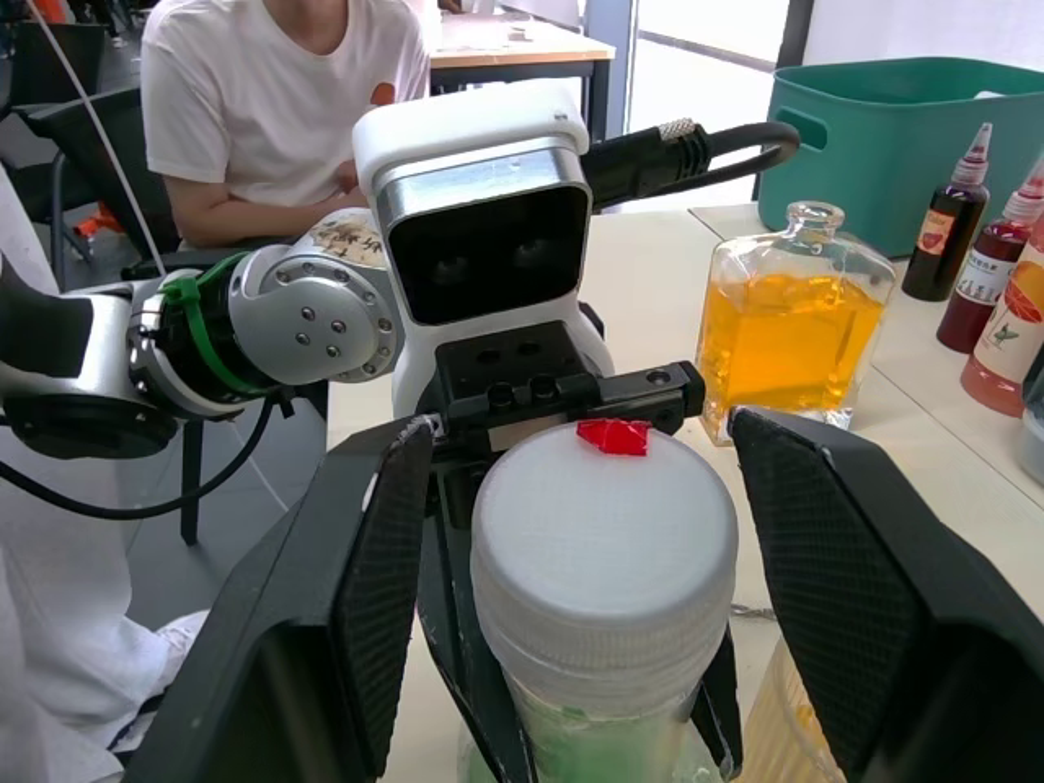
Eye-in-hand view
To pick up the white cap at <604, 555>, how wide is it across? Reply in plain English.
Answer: The real-world width of the white cap at <604, 555> is close to 0.036 m.
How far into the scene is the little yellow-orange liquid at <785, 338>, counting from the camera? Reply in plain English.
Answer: Along the camera's viewing axis, the little yellow-orange liquid at <785, 338> is 0.352 m out.
